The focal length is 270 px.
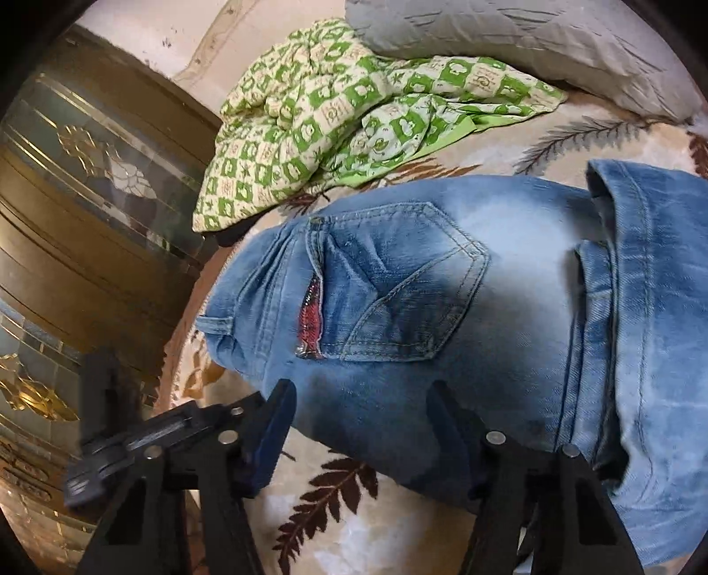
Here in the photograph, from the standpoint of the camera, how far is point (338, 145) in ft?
1.053

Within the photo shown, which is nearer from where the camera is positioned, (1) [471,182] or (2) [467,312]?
(2) [467,312]

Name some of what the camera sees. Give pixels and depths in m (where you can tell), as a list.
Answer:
- blue jeans [442,319]: 0.132 m
- grey pillow [531,40]
- cream blanket [390,534]: 0.129 m
- green checked cloth [345,110]: 0.273 m
- brown cabinet [89,220]

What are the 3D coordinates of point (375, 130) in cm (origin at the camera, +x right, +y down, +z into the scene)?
(2.2, -22.7, 28.6)

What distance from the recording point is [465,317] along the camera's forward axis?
0.419 ft

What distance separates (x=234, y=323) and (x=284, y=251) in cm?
6.6

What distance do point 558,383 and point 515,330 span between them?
3.4 cm

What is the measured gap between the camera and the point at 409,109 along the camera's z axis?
0.268m

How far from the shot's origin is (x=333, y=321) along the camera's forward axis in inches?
6.03

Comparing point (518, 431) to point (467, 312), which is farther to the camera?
point (467, 312)

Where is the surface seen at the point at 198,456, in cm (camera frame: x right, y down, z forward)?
(-4.8, 4.3, 6.2)

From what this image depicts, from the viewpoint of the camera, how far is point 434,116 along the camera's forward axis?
26.1 centimetres

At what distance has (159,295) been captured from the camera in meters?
0.757

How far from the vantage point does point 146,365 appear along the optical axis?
0.730m

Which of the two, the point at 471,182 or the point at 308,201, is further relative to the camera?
the point at 308,201

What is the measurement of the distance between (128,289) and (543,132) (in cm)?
108.2

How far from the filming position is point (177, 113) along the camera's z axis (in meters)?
0.649

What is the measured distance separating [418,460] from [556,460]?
69 millimetres
